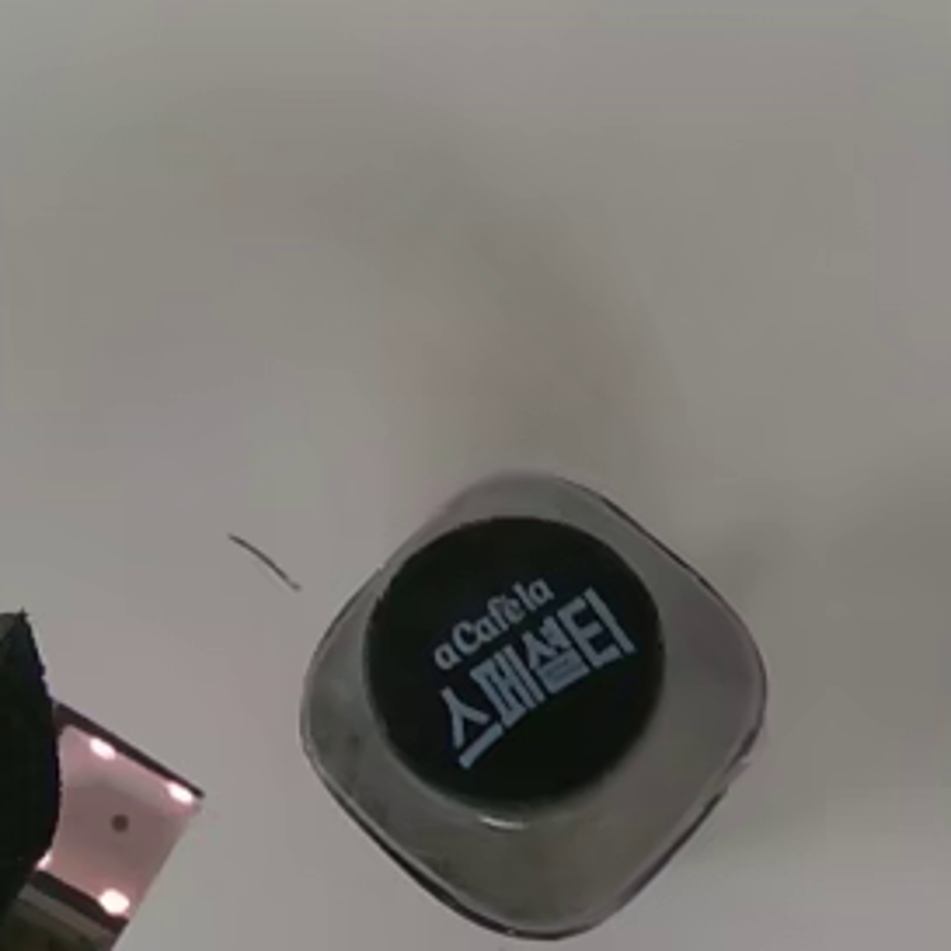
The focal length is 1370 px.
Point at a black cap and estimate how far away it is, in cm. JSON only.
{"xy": [513, 642], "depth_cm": 17.4}
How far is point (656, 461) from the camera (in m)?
0.348
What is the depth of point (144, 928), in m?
0.326
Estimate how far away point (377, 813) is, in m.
0.208
